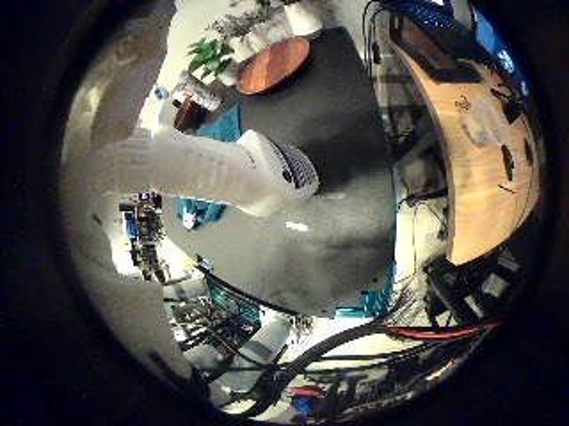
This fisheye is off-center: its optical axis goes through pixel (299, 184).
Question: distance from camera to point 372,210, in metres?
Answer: ~0.209m

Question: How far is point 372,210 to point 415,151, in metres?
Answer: ~0.488m

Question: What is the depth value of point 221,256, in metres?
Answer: ~0.321m

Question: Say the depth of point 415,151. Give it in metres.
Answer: ~0.469m

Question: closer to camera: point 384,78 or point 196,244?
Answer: point 196,244

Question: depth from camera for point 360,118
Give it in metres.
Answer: ~0.238m

